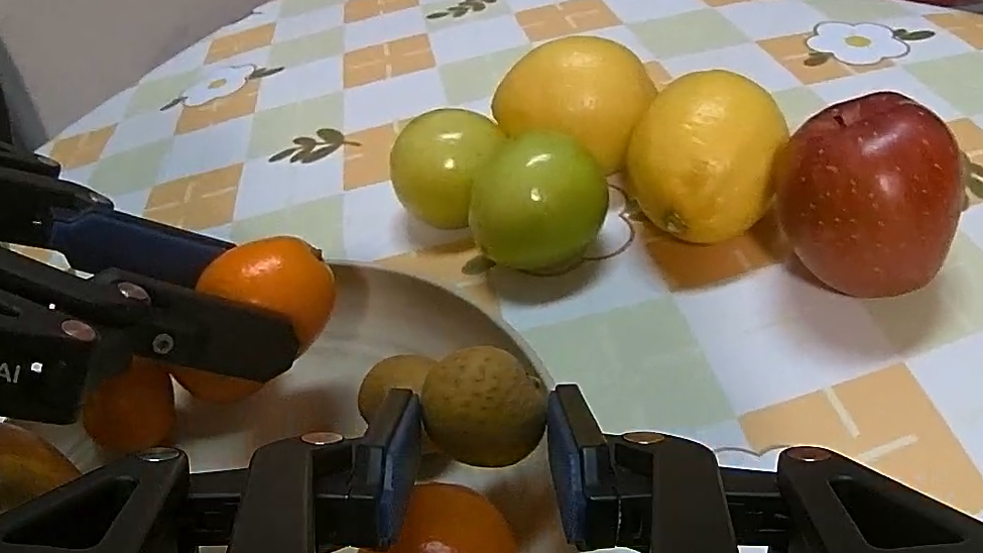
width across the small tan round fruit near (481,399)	2.6 cm.
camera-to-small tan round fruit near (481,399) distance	14.5 cm.
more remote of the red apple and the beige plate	The beige plate.
